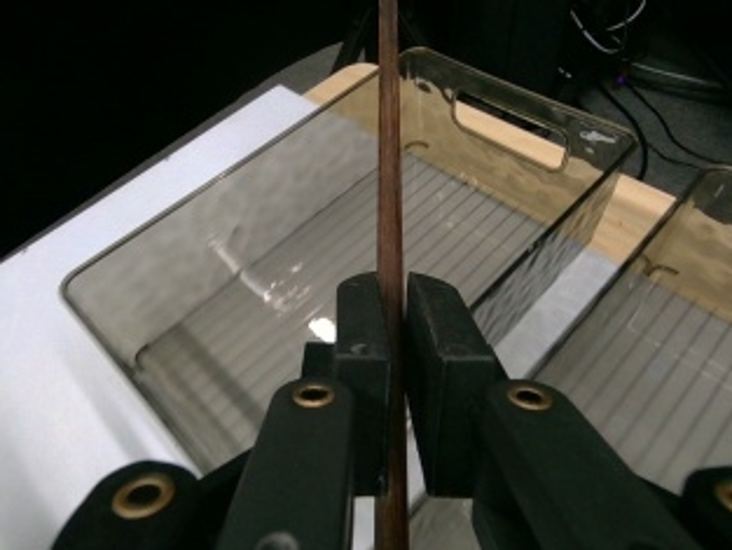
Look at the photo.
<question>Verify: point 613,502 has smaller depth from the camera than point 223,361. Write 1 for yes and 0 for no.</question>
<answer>1</answer>
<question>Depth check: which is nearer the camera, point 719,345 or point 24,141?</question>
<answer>point 719,345</answer>
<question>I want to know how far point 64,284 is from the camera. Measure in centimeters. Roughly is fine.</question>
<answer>approximately 23 centimetres</answer>
